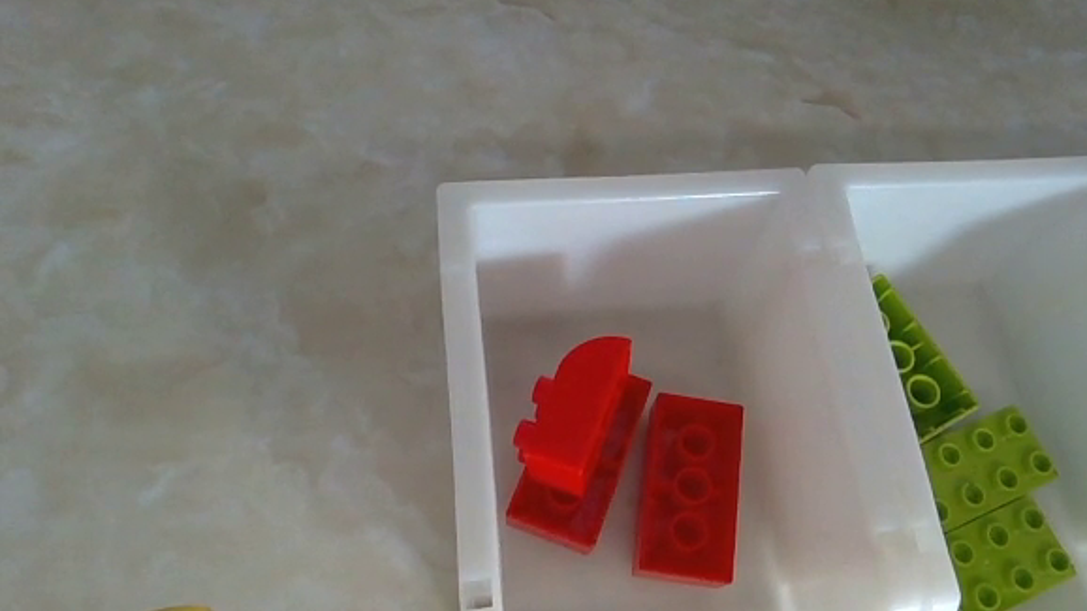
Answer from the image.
In the camera's frame, what displacement brings the lime green lego near x=1008, y=557 to where the white plastic three-compartment tray near x=1050, y=275 is? Give left/right, up/down and forward/back. Use cm. right: 2.4, then up: 10.2, then forward: 1.4
Relative to the white plastic three-compartment tray near x=1050, y=275, is the red lego near x=696, y=435 on the left or the right in the image? left
Is the red lego near x=696, y=435 narrower than a width of 7.4 centimetres? yes
Which vertical direction in the frame gets the white plastic three-compartment tray near x=1050, y=275 over to the red lego near x=696, y=435? down
